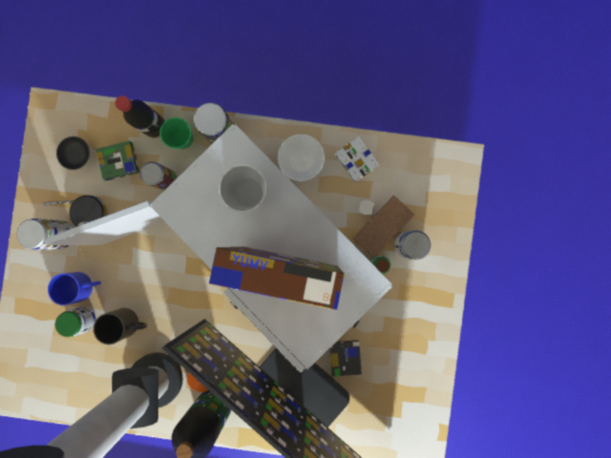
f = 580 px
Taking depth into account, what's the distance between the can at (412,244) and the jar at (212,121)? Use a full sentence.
distance from the can at (412,244) to the jar at (212,121) is roughly 0.52 m

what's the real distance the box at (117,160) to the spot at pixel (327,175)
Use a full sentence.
The distance of the box at (117,160) from the spot at pixel (327,175) is about 0.51 m.

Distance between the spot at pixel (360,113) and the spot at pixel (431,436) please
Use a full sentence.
The distance of the spot at pixel (360,113) from the spot at pixel (431,436) is about 1.25 m.

